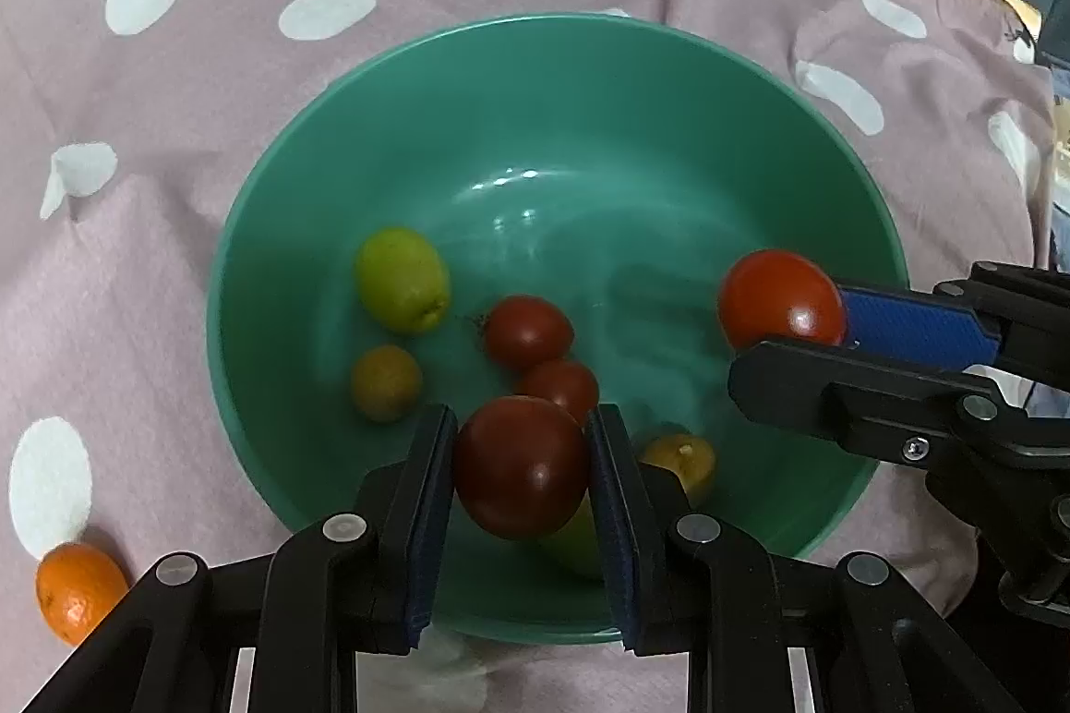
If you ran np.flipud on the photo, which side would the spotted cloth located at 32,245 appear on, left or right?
left
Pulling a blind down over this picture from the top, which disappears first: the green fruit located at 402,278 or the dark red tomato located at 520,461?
the green fruit
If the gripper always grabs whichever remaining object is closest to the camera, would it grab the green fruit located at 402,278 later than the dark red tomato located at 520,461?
yes
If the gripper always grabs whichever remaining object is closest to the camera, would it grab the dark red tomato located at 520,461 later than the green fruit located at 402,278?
no
